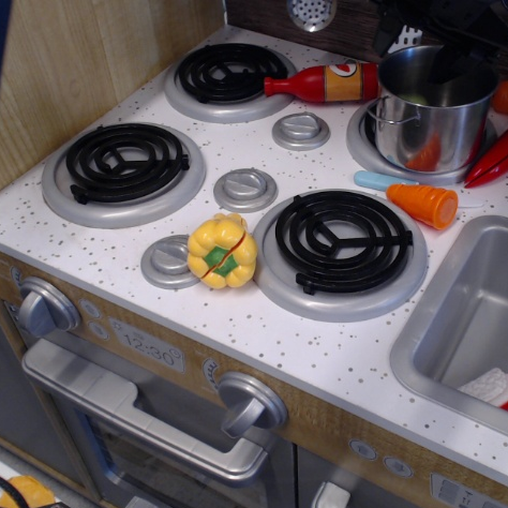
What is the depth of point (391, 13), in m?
0.439
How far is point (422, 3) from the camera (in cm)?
43.0
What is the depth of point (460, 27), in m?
0.434
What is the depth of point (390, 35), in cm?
46.0
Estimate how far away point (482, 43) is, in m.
0.453
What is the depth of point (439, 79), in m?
0.493
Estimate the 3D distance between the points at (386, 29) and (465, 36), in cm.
5.6
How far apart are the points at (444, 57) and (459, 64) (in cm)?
2.7
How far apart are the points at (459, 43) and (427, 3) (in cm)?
4.3
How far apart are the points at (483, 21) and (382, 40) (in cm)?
7.2
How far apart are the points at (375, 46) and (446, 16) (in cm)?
6.6
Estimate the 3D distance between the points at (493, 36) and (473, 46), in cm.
1.6
